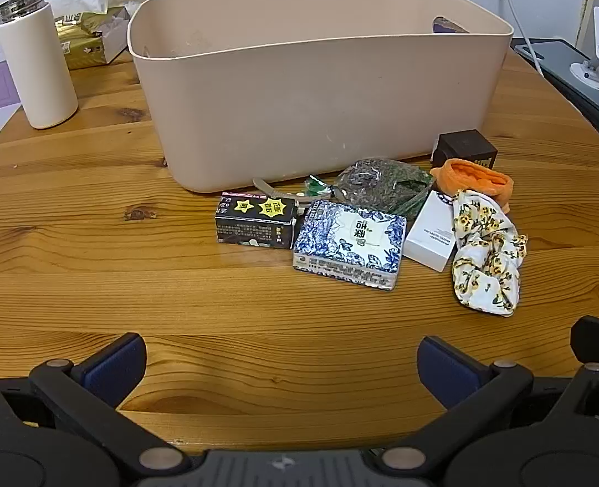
Which is nearer in depth, the beige plastic bin near <316, 82> or the orange cloth near <477, 177>? Reply in plain English.
Answer: The closer one is the beige plastic bin.
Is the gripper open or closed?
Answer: Wide open
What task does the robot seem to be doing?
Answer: Probably sorting or tidying small items
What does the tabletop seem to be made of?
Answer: It seems to be made of wood, with visible grain and knots.
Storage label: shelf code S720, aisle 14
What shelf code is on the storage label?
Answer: S720
